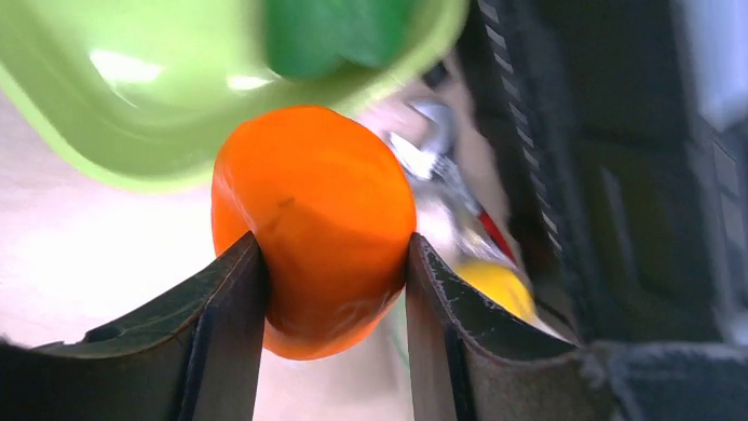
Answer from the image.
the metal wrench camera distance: 41 centimetres.
